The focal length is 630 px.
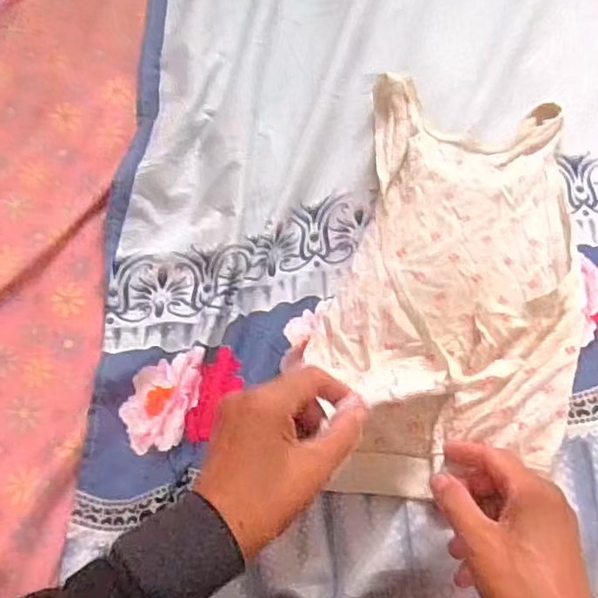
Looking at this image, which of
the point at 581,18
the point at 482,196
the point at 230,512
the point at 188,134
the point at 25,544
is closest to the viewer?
the point at 230,512

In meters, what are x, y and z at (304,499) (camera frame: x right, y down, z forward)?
(0.003, 0.117, 0.363)

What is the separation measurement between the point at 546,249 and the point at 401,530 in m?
0.251

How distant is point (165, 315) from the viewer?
52.4cm

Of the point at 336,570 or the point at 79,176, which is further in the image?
the point at 79,176

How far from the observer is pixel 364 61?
0.588 metres

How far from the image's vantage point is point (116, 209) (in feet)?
1.783

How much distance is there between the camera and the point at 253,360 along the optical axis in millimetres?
497

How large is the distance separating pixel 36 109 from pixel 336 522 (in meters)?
0.449

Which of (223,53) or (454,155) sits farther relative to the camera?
(223,53)

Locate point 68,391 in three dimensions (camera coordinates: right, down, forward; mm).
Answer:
(-184, 74, 498)

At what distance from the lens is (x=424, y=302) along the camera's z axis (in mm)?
499

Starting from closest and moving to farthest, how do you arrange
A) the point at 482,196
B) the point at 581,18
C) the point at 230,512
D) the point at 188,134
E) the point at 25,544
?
1. the point at 230,512
2. the point at 25,544
3. the point at 482,196
4. the point at 188,134
5. the point at 581,18

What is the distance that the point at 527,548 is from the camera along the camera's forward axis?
1.178 ft

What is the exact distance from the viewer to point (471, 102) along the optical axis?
56.4cm

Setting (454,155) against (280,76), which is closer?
(454,155)

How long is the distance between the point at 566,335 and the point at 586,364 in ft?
0.145

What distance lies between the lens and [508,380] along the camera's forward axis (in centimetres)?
46.2

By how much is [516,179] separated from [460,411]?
0.203 meters

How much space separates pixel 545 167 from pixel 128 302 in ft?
1.220

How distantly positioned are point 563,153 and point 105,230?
410mm

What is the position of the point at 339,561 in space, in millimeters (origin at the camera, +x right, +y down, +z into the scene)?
(30, 193, 459)

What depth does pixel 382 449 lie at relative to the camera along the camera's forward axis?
473 millimetres
